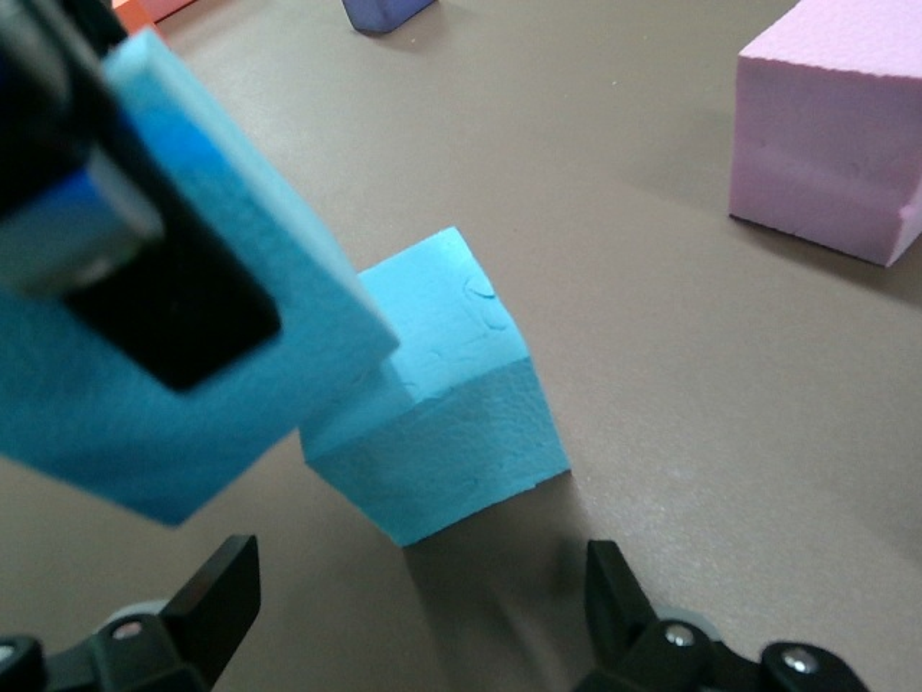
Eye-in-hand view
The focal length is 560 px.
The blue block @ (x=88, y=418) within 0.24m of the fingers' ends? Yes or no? Yes.
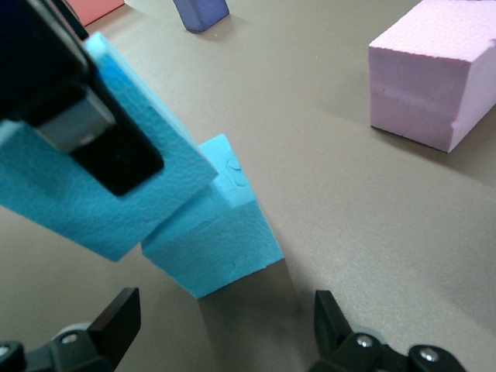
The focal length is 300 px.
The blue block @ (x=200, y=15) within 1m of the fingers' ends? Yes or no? Yes.
